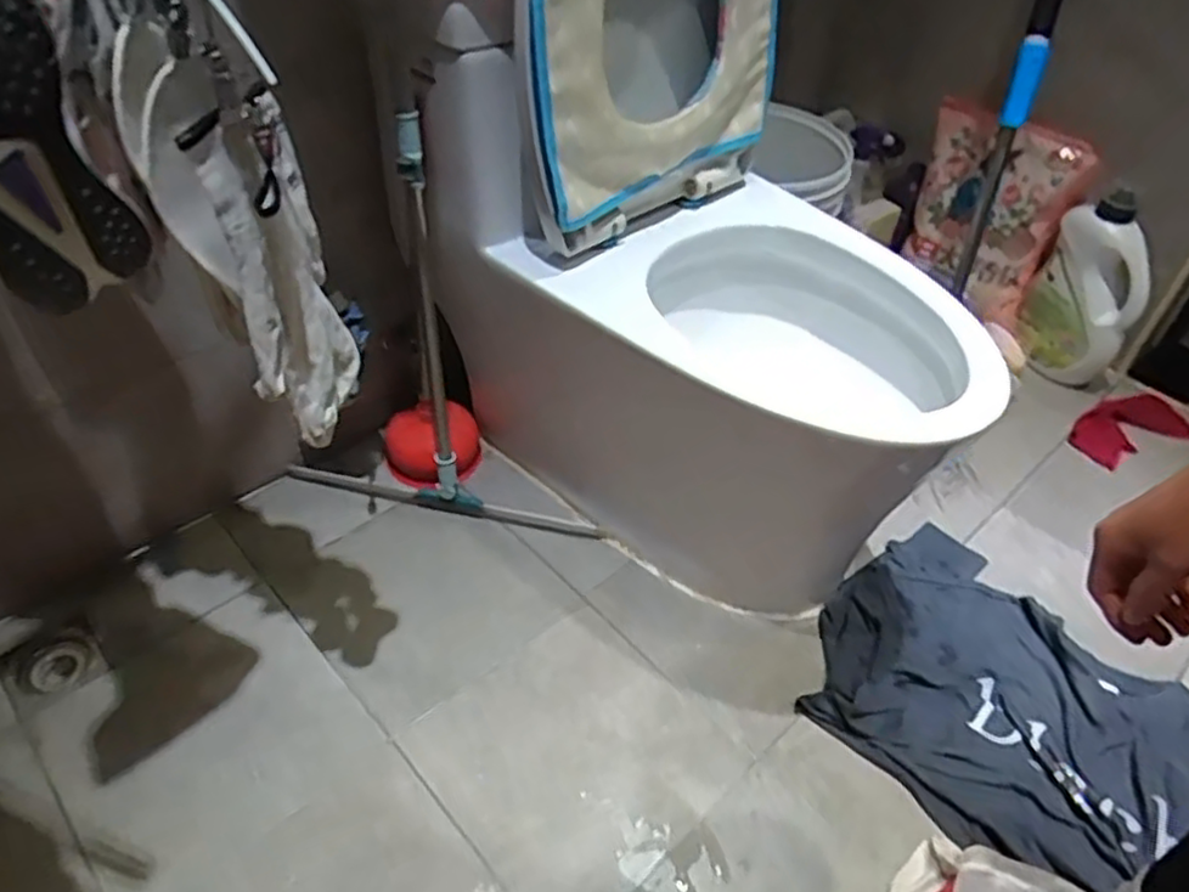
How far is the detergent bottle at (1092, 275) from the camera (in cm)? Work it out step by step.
Opposite edges: (1132, 192), (1044, 377)
Physical size ≈ 35.3 cm
Size in the image = √((1132 − 1044)² + (377 − 192)²) = 205 px
Focal length ≈ 810 px
Distance from the camera = focal length × physical size ÷ size in the image = 810 × 35.3 ÷ 205 = 139.5 cm
